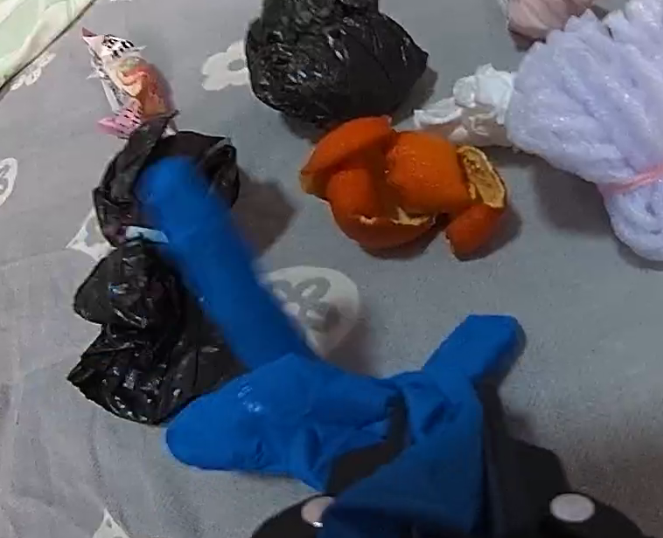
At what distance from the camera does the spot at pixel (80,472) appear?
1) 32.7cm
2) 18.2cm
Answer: 2) 18.2cm
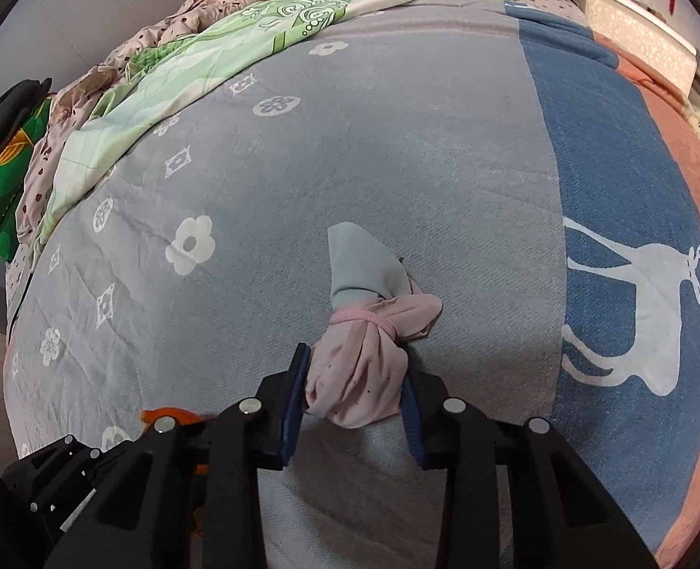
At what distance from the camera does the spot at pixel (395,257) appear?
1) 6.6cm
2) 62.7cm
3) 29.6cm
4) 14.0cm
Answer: 4) 14.0cm
